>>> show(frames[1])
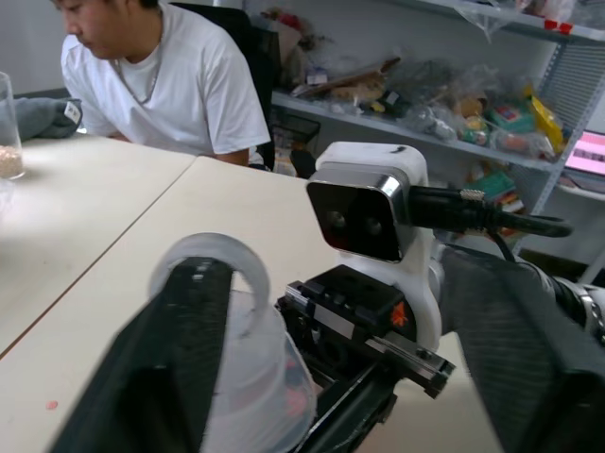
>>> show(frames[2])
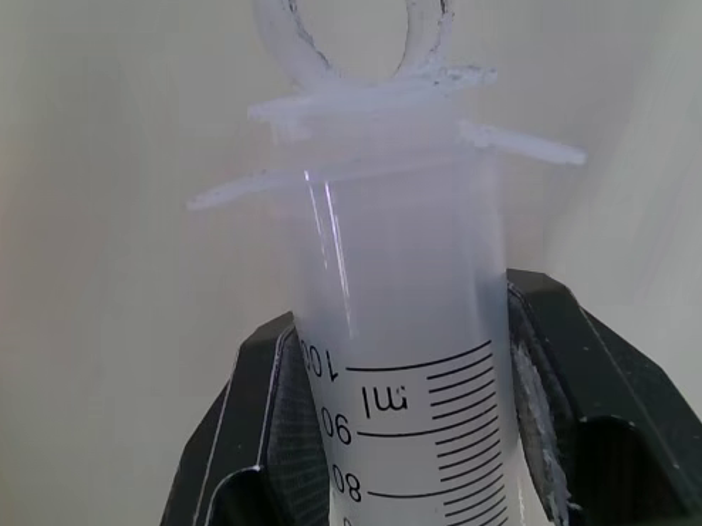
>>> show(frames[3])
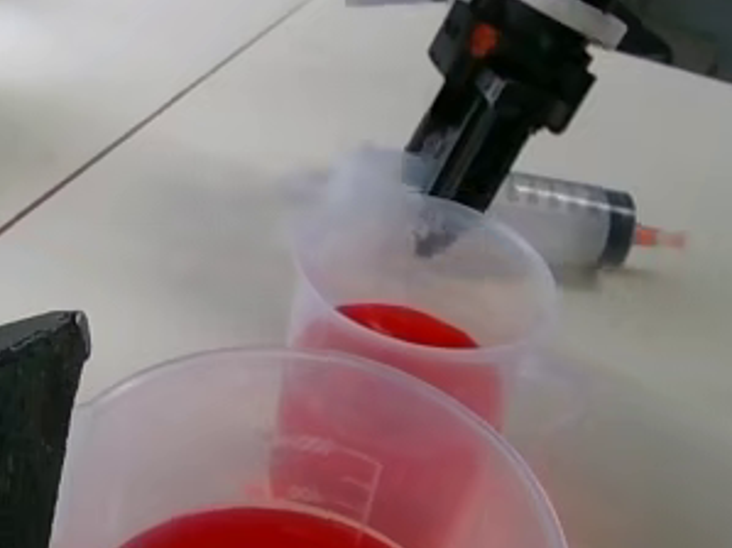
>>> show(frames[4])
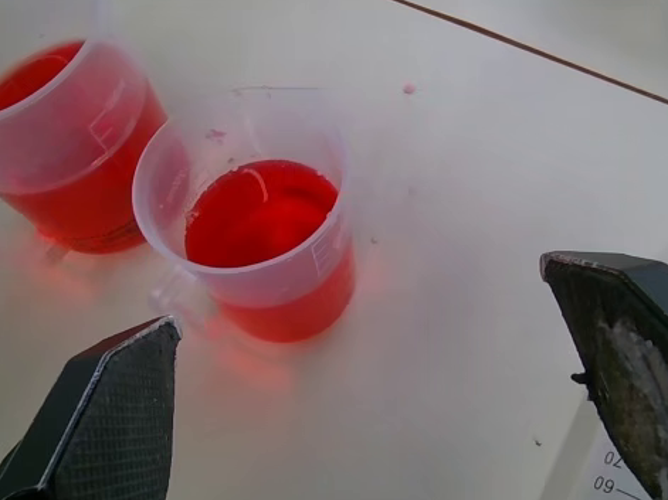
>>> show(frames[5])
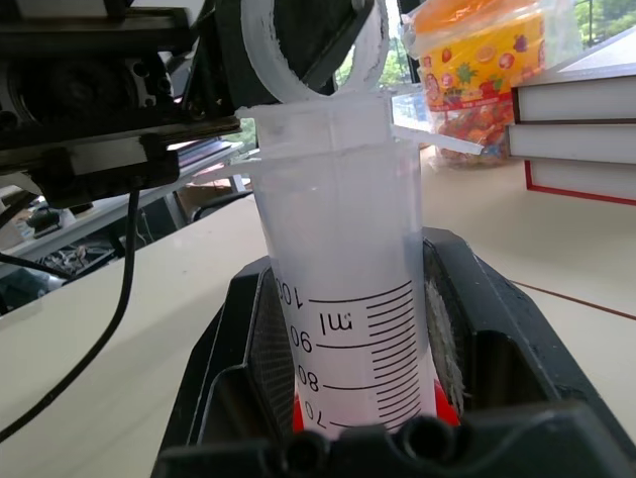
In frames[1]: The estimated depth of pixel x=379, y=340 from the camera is 15.1cm.
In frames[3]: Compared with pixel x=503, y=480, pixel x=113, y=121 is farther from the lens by 28.5cm.
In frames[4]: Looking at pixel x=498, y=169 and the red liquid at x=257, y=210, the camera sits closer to the red liquid at x=257, y=210.
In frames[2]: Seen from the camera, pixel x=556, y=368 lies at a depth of 6.7cm.
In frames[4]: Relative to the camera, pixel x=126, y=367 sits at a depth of 7.9cm.
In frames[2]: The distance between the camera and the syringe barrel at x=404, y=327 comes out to 7.8cm.
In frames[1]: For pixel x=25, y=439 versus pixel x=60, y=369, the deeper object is pixel x=60, y=369.
